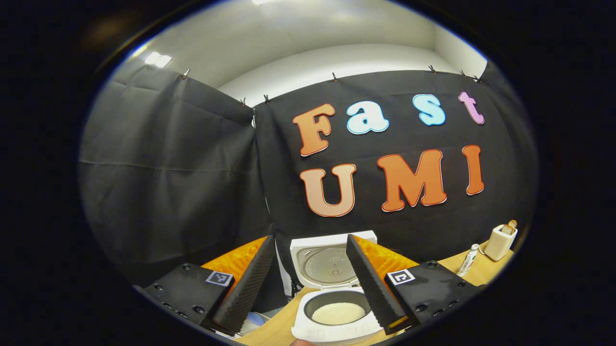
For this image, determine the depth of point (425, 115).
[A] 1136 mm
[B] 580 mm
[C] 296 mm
B
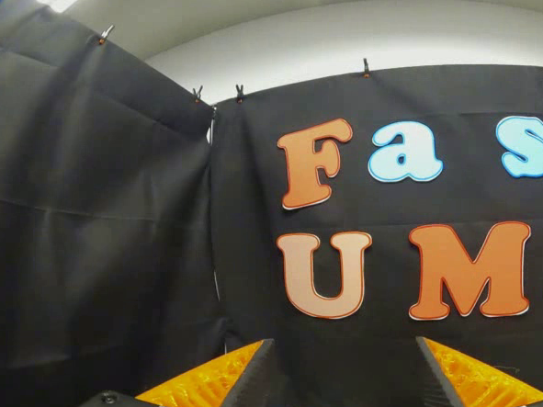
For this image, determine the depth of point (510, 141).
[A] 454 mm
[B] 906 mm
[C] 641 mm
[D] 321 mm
C
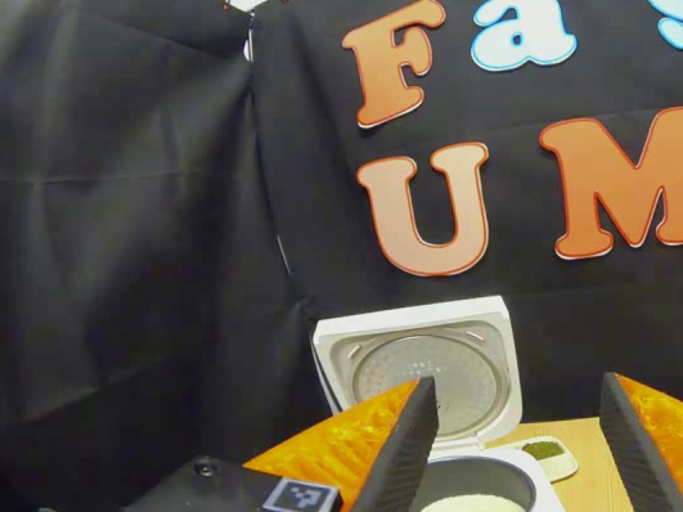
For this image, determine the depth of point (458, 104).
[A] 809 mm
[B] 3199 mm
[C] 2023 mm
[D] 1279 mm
A
